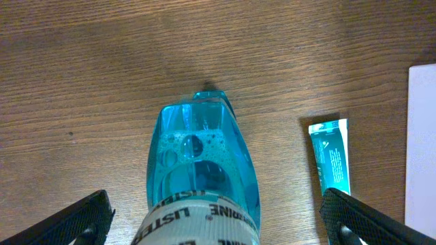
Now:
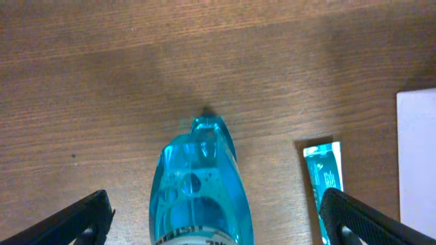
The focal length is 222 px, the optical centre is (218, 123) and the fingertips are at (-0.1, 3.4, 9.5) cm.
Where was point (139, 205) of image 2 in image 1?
[140, 184]
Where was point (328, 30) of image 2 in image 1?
out of view
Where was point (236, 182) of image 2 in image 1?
[241, 148]
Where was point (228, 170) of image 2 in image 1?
[233, 133]
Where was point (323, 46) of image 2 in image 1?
[333, 16]
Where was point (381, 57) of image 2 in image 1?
[394, 28]
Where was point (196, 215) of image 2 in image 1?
[198, 180]
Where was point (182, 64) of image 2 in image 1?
[182, 36]
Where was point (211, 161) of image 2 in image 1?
[214, 123]
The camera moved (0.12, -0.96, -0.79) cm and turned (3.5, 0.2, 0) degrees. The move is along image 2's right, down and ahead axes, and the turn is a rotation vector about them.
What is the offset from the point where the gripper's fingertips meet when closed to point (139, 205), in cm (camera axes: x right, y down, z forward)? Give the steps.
Same point in image 1: (140, 184)
Lens distortion: small
With the camera's turn undone = (140, 184) rotated by (-3.5, -0.2, 0) degrees = (138, 199)
Shift in y = 199 − 205 = -6 px, too small to triangulate
Depth by eye ≈ 21.6 cm
Right of the camera = (x − centre x) × depth ÷ focal length = (139 − 218) × 21.6 ÷ 222 = -7.7 cm
Down from the camera = (y − centre y) × depth ÷ focal length = (205 − 123) × 21.6 ÷ 222 = 8.0 cm
Offset = (right, down, depth) − fingertips = (-7.7, 8.0, 21.6) − (-0.1, 3.4, 9.5) = (-7.6, 4.6, 12.1) cm
Between the fingers? no
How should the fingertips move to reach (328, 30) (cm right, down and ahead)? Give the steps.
Same point in image 1: out of view, so can't triangulate
Depth by eye ≈ 19.6 cm
Right of the camera = (x − centre x) × depth ÷ focal length = (328 − 218) × 19.6 ÷ 222 = 9.7 cm
Down from the camera = (y − centre y) × depth ÷ focal length = (30 − 123) × 19.6 ÷ 222 = -8.2 cm
Offset = (right, down, depth) − fingertips = (9.7, -8.2, 19.6) − (-0.1, 3.4, 9.5) = (9.8, -11.6, 10.1) cm
Between the fingers? no
